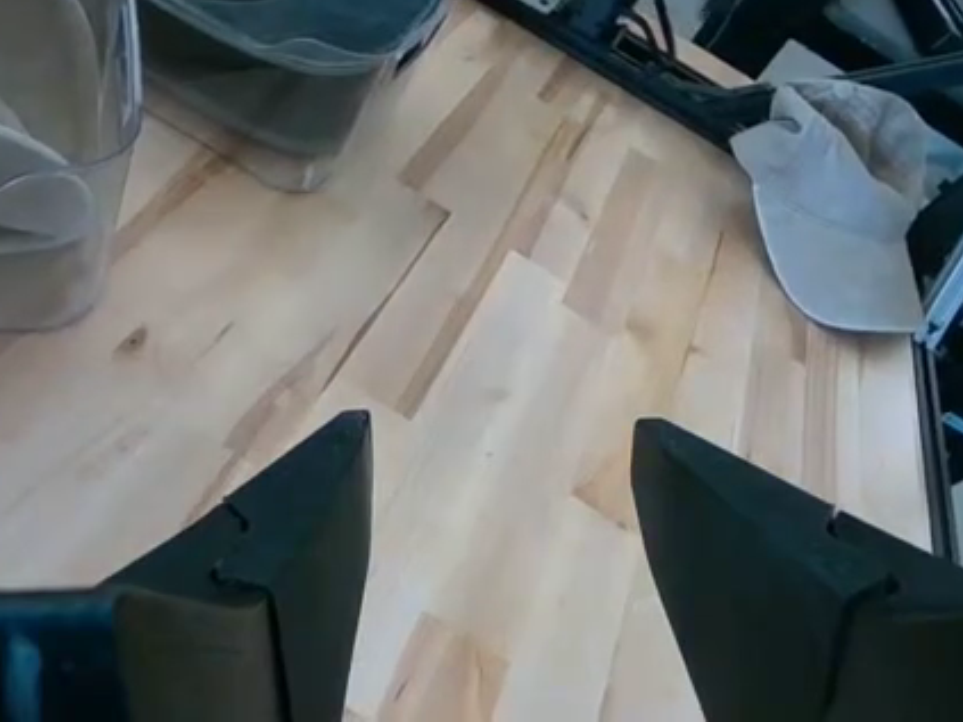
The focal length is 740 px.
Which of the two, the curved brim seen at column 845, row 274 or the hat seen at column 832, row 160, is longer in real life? the hat
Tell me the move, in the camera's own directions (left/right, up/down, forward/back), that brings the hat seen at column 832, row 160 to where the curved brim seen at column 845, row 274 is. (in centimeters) right by 2.2 cm, down by 9.2 cm and forward by 1.9 cm
